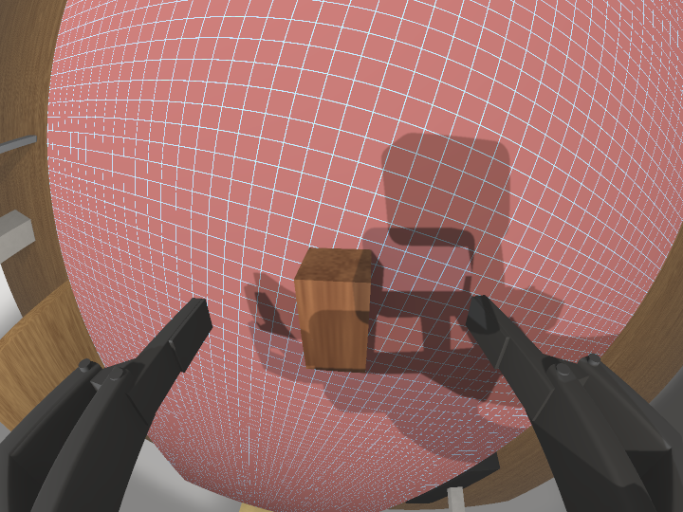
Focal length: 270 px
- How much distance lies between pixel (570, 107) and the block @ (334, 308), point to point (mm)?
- ~149 millimeters.
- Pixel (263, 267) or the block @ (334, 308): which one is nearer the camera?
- The block @ (334, 308).
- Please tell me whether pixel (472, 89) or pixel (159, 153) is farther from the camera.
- Pixel (159, 153).
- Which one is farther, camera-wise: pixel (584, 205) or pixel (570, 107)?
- Pixel (584, 205).
